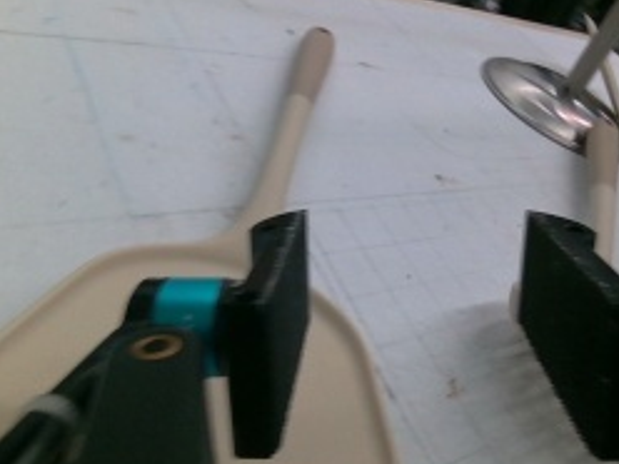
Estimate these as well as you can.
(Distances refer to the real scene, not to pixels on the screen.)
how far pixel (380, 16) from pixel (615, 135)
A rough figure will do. 21 cm
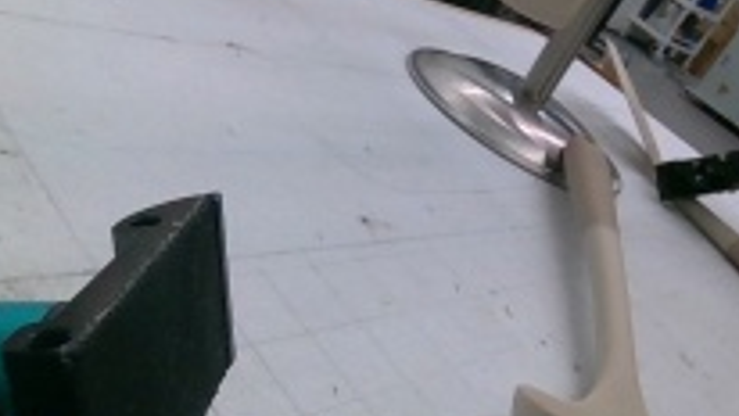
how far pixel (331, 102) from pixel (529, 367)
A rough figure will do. 16 cm
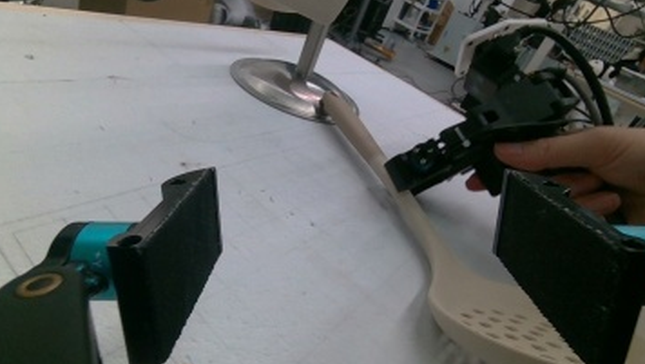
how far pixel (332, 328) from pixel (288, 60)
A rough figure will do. 41 cm
